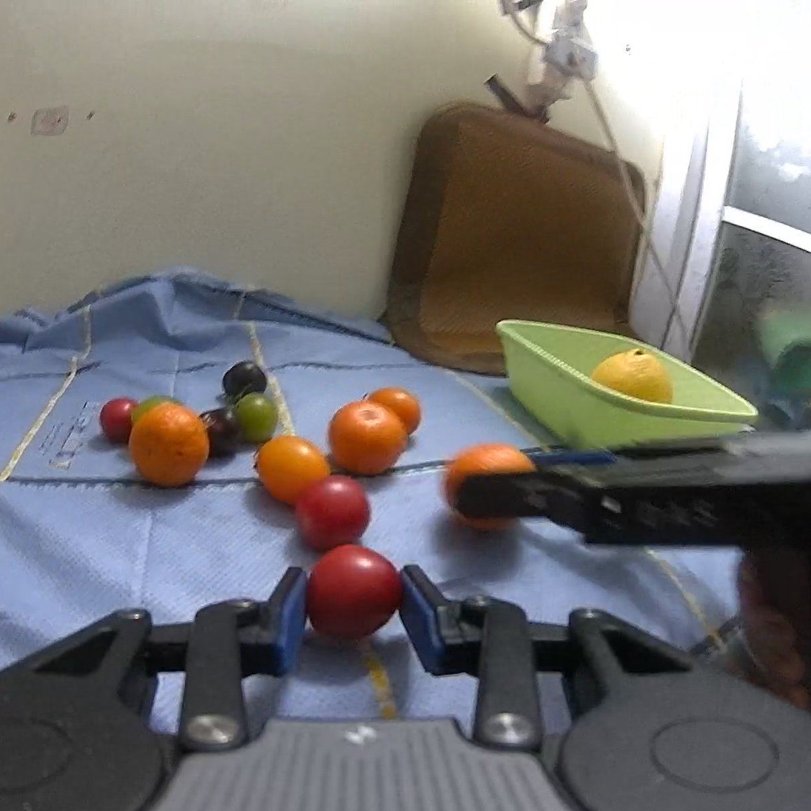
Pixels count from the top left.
Which word wrongly describes where the red tomato @ [353, 587] is relative to the yellow citrus fruit @ [634, 371], left or right?

Right

If the robot grabbed the red tomato @ [353, 587] when it meant to grab the yellow citrus fruit @ [634, 371], did it err to the right or left?

Left

If the green tub @ [551, 363] were knocked straight sideways toward the closer of the photo's left and right edges, which edge would it head for, right or left?

Right

